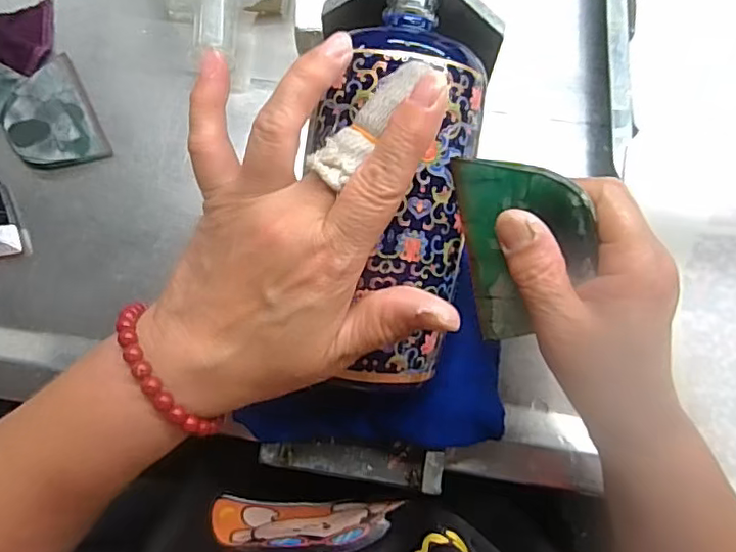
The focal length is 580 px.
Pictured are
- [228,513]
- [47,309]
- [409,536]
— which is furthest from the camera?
[47,309]

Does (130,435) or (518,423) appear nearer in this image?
(130,435)

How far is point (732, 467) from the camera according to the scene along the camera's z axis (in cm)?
34.5

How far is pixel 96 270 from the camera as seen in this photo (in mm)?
385

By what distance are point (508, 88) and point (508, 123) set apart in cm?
2.5

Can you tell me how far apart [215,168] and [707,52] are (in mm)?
346

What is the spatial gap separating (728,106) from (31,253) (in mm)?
471

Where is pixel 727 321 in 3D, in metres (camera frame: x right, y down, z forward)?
(0.222, 0.028, 0.364)

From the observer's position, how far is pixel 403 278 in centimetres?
26.0

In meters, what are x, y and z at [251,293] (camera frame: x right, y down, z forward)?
(-0.045, 0.007, 0.226)

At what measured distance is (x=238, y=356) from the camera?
0.751 feet

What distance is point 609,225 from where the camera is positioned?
248 mm

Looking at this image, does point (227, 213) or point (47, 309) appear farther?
point (47, 309)

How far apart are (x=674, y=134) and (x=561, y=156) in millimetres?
70

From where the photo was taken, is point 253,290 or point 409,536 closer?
point 253,290

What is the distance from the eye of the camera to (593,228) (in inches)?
9.92

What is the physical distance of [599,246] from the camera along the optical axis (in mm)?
254

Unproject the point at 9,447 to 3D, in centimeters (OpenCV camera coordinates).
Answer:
(-15.3, 7.3, 24.9)

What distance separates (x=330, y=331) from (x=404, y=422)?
10.9 centimetres

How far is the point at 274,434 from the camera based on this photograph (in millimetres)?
322

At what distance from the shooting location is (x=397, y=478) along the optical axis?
0.342m

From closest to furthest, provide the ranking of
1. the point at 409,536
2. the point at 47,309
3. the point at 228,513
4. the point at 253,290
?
1. the point at 253,290
2. the point at 409,536
3. the point at 228,513
4. the point at 47,309

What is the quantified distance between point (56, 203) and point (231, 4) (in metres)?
0.179
